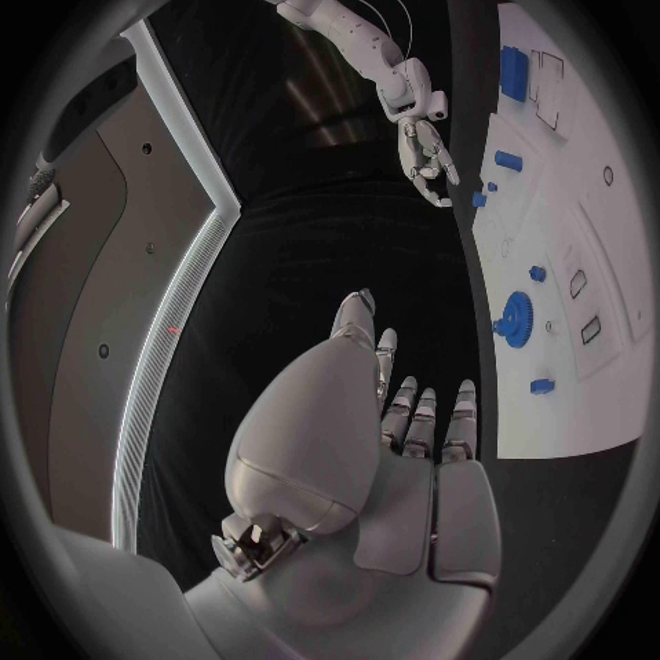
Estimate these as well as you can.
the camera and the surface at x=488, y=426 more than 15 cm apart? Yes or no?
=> yes
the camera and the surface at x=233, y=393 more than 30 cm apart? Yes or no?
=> yes
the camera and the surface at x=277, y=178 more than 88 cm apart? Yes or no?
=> yes
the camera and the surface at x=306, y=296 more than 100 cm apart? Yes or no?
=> no
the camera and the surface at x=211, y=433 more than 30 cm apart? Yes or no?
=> yes
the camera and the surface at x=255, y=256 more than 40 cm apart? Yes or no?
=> yes
